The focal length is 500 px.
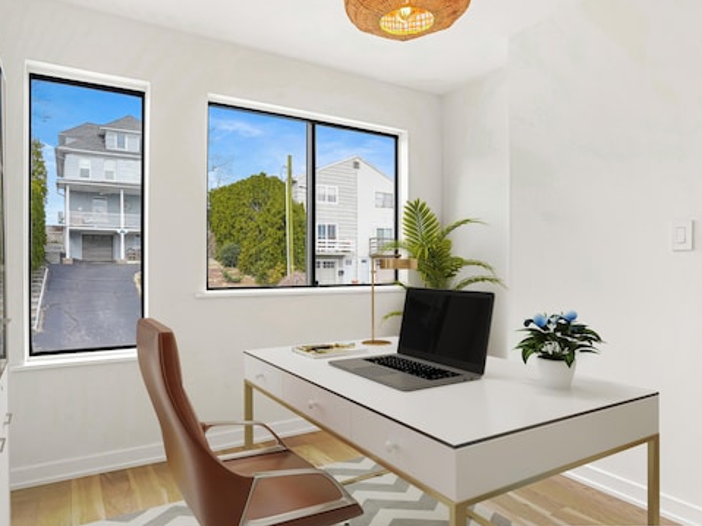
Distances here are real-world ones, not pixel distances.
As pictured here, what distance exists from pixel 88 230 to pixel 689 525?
3.53 meters

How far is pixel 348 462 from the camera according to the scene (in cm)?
296

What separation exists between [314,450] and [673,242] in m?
2.34

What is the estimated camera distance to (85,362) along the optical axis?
2814mm

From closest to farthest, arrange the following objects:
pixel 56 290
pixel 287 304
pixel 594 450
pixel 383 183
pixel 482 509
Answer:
pixel 594 450
pixel 482 509
pixel 56 290
pixel 287 304
pixel 383 183

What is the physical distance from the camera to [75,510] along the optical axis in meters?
2.39

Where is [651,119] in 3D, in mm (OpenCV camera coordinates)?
(1488, -710, 2509)

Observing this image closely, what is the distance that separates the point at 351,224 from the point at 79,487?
2.56 m

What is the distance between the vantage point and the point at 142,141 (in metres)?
3.16

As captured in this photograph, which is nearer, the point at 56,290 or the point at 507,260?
the point at 56,290

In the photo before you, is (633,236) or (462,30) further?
(462,30)

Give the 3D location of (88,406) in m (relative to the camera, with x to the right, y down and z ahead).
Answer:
(-1.50, 0.82, 2.82)

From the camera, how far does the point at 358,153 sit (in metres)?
4.12

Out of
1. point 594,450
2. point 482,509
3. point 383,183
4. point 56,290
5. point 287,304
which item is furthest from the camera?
point 383,183

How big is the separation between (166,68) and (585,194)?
2.59 m

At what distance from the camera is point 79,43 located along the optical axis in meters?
2.84

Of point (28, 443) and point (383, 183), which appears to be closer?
point (28, 443)

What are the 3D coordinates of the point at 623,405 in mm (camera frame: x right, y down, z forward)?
(820, 428, 1499)

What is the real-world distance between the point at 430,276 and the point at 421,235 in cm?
34

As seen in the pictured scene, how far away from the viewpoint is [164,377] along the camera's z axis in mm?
1316

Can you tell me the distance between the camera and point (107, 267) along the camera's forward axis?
3.08m

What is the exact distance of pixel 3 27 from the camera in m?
2.65

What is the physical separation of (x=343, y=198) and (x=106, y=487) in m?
2.56
